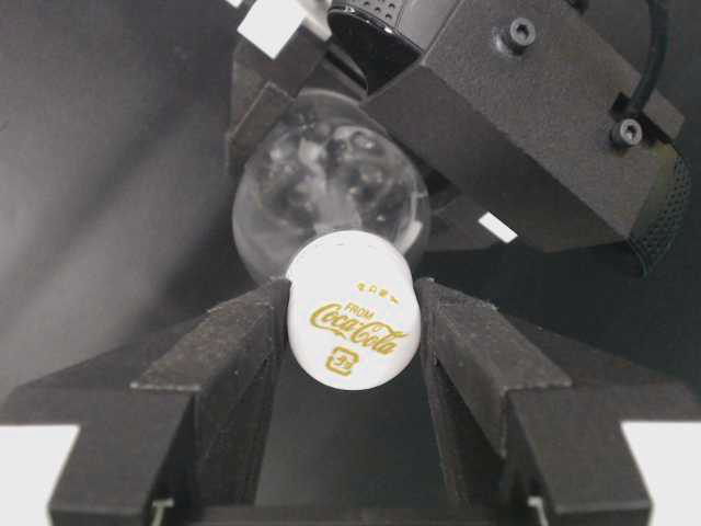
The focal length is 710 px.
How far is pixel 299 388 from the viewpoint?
0.375 meters

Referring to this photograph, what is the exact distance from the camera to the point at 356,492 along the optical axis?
0.402m

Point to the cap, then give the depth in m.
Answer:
(353, 309), 0.149 m

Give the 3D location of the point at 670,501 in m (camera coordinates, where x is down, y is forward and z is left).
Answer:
(0.025, 0.078, -0.036)

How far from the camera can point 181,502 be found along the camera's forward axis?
0.289ft

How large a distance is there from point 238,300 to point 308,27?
107 millimetres

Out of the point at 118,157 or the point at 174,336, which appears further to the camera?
the point at 118,157

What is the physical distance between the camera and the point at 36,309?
0.347 meters

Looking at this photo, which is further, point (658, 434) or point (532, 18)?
point (532, 18)

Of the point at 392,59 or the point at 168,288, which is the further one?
the point at 168,288

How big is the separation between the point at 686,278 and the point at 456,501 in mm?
292

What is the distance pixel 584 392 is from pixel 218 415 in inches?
1.96

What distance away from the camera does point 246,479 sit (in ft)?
0.419

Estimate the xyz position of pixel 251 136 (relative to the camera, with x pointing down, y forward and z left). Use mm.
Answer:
(-48, 248, 33)

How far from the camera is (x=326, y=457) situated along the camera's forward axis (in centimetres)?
39.2

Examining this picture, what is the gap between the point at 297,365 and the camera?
0.370m

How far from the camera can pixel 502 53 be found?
130 millimetres

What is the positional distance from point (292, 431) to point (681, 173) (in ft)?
0.897
